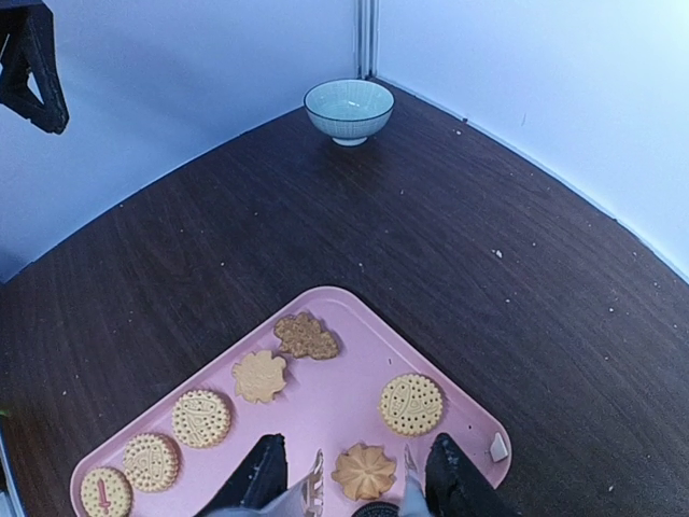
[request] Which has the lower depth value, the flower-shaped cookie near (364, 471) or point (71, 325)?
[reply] Measured from the camera, the closer of the flower-shaped cookie near (364, 471) and point (71, 325) is the flower-shaped cookie near (364, 471).
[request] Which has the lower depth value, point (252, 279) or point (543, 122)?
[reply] Measured from the camera, the closer of point (252, 279) and point (543, 122) is point (252, 279).
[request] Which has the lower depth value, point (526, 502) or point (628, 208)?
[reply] Measured from the camera, the closer of point (526, 502) and point (628, 208) is point (526, 502).
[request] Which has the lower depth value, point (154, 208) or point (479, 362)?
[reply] Measured from the camera, the closer of point (154, 208) and point (479, 362) is point (479, 362).
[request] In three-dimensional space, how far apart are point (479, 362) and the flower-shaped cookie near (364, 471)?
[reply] The actual distance between point (479, 362) and the flower-shaped cookie near (364, 471) is close to 13.0 centimeters.
